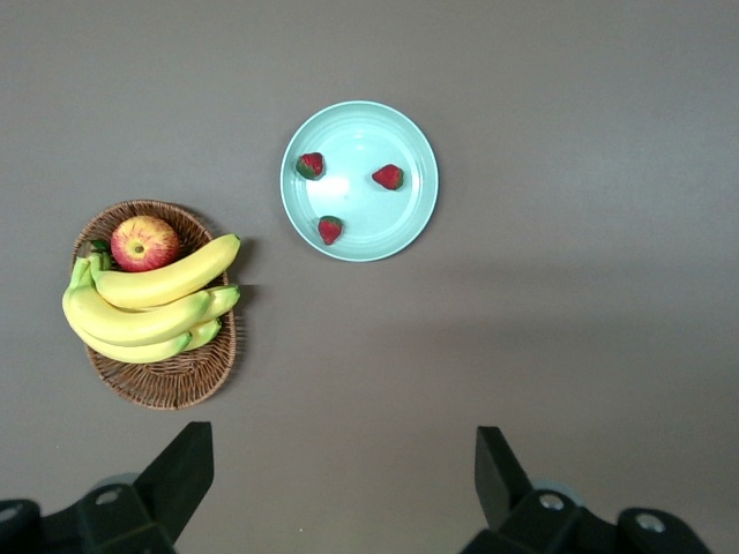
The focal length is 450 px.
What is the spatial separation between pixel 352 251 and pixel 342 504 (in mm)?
373

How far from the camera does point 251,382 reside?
2.051 feet

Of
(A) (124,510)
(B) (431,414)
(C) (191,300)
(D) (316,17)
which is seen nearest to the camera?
(A) (124,510)

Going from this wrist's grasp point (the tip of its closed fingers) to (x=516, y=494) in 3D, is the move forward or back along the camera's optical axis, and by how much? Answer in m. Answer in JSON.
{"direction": "back", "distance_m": 0.051}

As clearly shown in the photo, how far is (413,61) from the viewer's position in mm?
563

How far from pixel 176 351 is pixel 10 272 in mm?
281

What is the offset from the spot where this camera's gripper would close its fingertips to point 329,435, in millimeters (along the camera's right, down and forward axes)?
(-51, 156, 471)

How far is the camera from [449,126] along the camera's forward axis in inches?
22.60

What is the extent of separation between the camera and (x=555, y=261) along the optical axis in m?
0.597

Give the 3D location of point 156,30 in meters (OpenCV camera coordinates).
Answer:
(-0.274, -0.318, 0.560)

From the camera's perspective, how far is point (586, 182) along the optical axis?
1.909 feet

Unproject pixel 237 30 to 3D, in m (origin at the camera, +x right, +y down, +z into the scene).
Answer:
(-0.171, -0.317, 0.559)

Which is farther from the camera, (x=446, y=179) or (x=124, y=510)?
(x=446, y=179)

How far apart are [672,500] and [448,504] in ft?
1.066

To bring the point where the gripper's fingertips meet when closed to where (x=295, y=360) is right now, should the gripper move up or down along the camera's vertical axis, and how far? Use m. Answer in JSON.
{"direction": "down", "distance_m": 0.047}

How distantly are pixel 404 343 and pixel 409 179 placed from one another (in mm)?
220

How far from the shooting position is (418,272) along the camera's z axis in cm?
60.1

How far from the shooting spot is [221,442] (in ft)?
2.097

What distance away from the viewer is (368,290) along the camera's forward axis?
605 mm

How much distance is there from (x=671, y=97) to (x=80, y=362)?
2.850 ft

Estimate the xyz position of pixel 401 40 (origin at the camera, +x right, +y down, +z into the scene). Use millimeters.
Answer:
(35, -304, 560)

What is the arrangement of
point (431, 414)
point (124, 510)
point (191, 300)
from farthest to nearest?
1. point (431, 414)
2. point (191, 300)
3. point (124, 510)

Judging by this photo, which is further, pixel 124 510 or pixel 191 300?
pixel 191 300

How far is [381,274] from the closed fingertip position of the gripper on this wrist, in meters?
0.444

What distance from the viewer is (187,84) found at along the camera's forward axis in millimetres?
569

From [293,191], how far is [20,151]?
1.205 ft

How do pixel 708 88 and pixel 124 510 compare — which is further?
pixel 708 88
